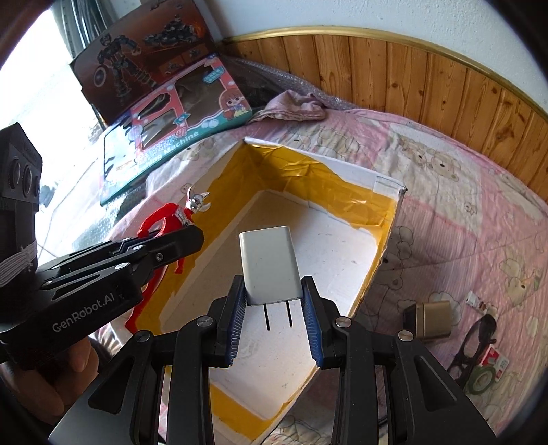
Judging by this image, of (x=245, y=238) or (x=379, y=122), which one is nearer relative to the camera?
(x=245, y=238)

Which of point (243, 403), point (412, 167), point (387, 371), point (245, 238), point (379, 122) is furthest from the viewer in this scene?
point (379, 122)

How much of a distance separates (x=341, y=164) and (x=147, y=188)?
1.436 ft

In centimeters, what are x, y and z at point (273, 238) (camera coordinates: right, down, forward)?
(0.1, 0.6, 11.8)

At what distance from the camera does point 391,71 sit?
1.045 ft

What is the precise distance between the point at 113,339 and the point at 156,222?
0.342 m

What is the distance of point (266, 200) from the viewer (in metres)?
0.359

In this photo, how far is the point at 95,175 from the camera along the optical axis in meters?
0.499

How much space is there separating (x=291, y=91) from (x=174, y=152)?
13.55 inches

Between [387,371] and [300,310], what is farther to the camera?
[300,310]

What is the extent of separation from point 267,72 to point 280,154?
1.391ft

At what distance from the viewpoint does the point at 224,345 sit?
7.0cm

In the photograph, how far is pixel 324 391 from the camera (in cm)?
19.6

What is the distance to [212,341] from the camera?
2.82 inches

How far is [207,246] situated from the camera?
0.317 meters

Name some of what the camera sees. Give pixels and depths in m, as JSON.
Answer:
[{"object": "white plug-in charger", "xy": [268, 266], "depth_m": 0.112}]

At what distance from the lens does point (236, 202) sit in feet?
1.098

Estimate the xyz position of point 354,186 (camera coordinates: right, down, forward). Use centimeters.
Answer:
(9.9, -4.8, 23.5)
